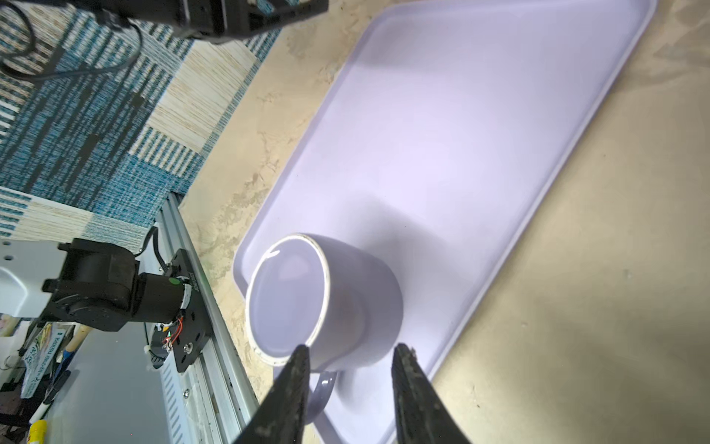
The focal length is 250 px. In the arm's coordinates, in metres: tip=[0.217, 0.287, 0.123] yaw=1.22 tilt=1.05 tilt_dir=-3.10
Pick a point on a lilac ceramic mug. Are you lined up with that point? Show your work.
Lilac ceramic mug: at (324, 295)
Where the gripper would land if lowered straight down: (431, 355)
Error right in the image ≈ -0.030 m
Error up in the image ≈ 0.030 m
Image right, in the arm's axes = (cos(yaw), sin(yaw)) = (cos(1.22), sin(1.22)) = (0.344, 0.939)
Image up, in the arm's axes = (-sin(yaw), cos(yaw)) = (-0.939, 0.344)
Move = error right × image right + error up × image up = -0.030 × (0.344, 0.939) + 0.030 × (-0.939, 0.344) = (-0.038, -0.018) m
Goal = tip + move = (0.217, 0.287) + (-0.038, -0.018) = (0.179, 0.269) m
Length of the move = √((-0.038)² + (-0.018)²) = 0.042 m
Lined up (within 0.02 m)? 0.042 ≥ 0.02, so no
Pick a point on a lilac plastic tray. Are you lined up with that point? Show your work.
Lilac plastic tray: at (464, 97)
Where the gripper would land if lowered straight down: (431, 355)
Error right in the image ≈ 0.061 m
Error up in the image ≈ 0.193 m
Image right, in the arm's axes = (cos(yaw), sin(yaw)) = (cos(1.22), sin(1.22)) = (0.344, 0.939)
Image up, in the arm's axes = (-sin(yaw), cos(yaw)) = (-0.939, 0.344)
Move = error right × image right + error up × image up = 0.061 × (0.344, 0.939) + 0.193 × (-0.939, 0.344) = (-0.160, 0.124) m
Goal = tip + move = (0.217, 0.287) + (-0.160, 0.124) = (0.057, 0.411) m
Length of the move = √((-0.160)² + 0.124²) = 0.202 m
Lined up (within 0.02 m)? 0.202 ≥ 0.02, so no
